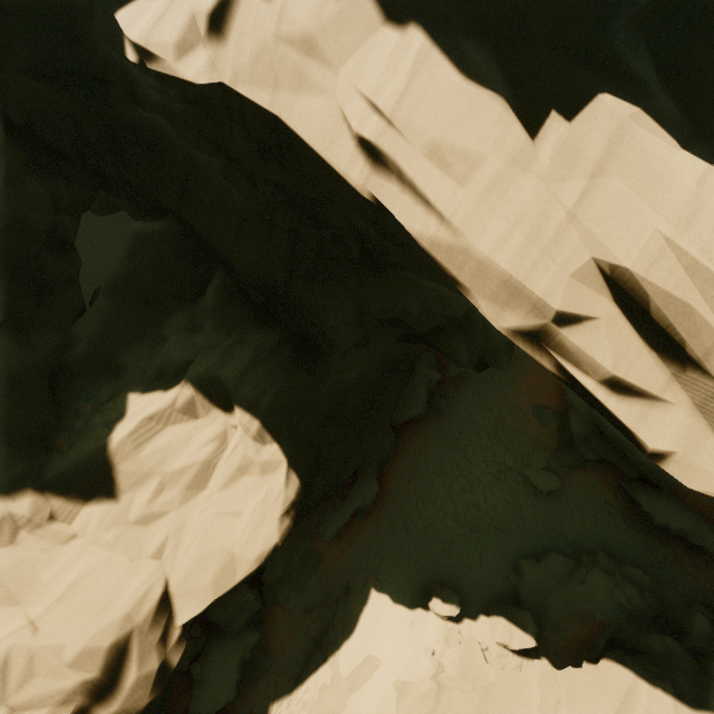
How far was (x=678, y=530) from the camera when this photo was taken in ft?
57.6

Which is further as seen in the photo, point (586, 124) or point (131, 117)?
point (131, 117)

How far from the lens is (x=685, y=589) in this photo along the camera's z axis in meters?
16.5

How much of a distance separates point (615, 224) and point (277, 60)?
20.5 ft

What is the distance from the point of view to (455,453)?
1880 centimetres

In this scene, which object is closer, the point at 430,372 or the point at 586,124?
the point at 586,124

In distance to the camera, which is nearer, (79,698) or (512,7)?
(512,7)

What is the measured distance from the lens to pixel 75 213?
11.4 metres

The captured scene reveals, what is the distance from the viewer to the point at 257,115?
6977 mm

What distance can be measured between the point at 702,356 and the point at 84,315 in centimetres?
1450

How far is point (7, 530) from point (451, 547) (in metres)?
15.5

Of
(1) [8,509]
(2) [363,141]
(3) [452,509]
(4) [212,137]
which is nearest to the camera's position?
(2) [363,141]

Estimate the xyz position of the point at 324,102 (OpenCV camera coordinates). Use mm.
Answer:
(-577, -4466, 6254)

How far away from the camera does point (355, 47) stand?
5.95 meters

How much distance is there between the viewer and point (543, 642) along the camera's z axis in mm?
13844

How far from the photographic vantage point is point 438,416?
64.5 ft

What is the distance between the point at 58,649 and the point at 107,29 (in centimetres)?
1321

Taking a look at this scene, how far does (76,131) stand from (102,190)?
3.56 m

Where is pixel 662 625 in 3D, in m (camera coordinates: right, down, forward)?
(11.04, 9.71, 12.91)

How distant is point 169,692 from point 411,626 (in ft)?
27.3

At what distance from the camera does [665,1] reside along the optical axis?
489cm

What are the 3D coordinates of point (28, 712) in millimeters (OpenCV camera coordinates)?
(-7021, 7593, 7629)

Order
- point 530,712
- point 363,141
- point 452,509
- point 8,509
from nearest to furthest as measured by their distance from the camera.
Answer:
point 363,141, point 8,509, point 530,712, point 452,509
